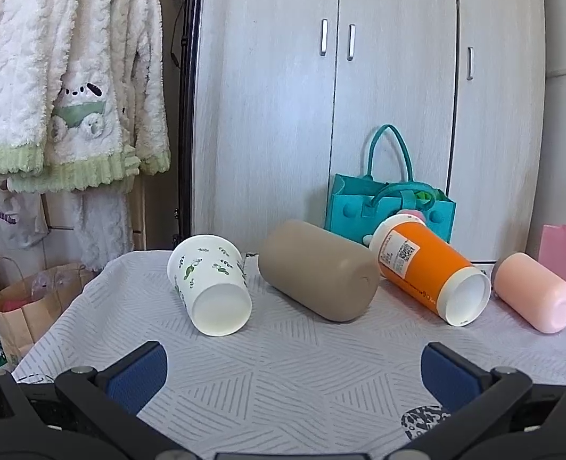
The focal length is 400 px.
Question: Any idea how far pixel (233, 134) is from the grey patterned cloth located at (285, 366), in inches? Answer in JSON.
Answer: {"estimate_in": 30.5}

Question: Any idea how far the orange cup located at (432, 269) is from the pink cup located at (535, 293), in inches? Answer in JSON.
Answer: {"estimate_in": 4.7}

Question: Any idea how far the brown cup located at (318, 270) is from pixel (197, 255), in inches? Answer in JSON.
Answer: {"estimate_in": 4.1}

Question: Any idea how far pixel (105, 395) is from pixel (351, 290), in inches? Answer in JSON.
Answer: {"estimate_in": 10.9}

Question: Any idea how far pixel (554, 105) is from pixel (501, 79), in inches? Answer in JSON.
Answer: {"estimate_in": 8.7}

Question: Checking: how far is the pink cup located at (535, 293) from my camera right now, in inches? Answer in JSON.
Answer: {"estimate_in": 13.4}

